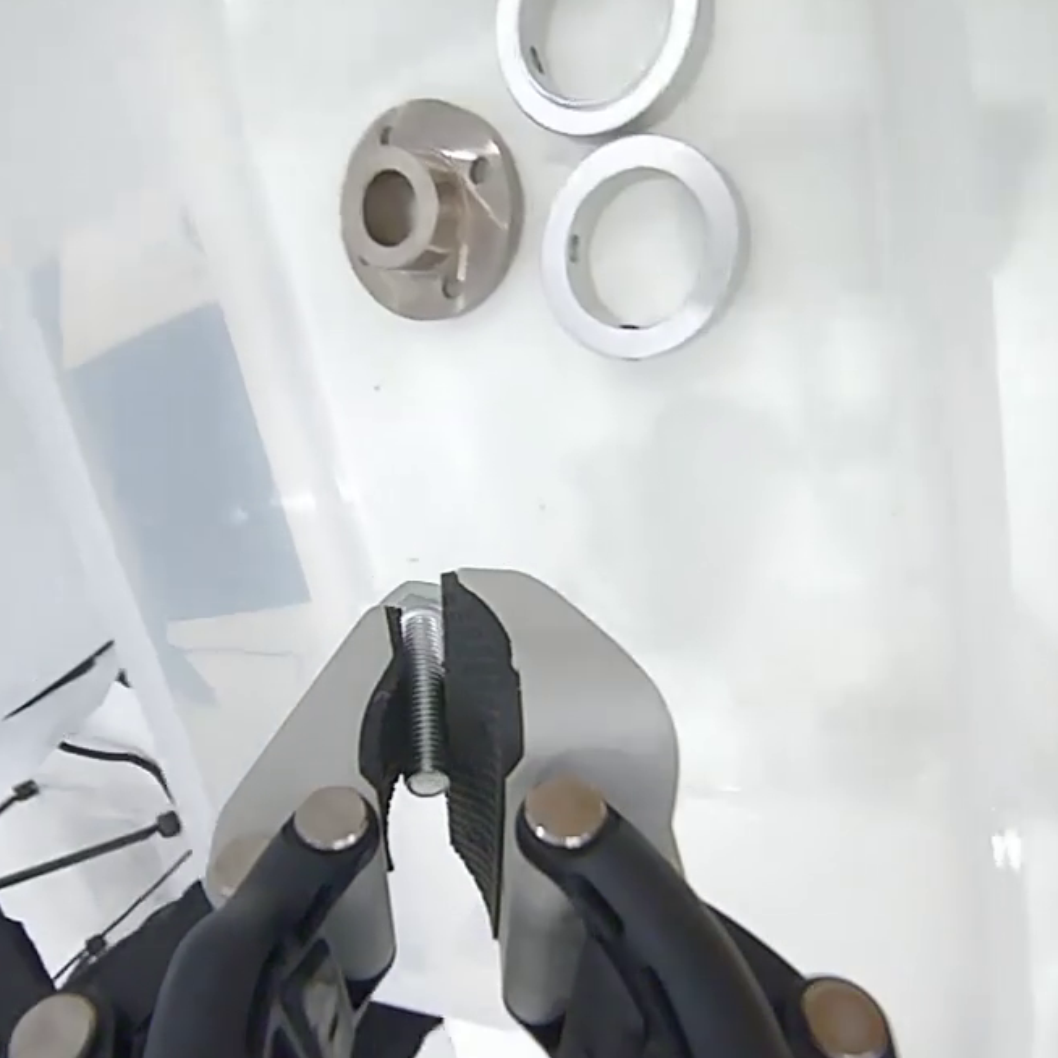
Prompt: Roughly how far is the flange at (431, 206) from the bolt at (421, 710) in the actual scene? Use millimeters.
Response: 139

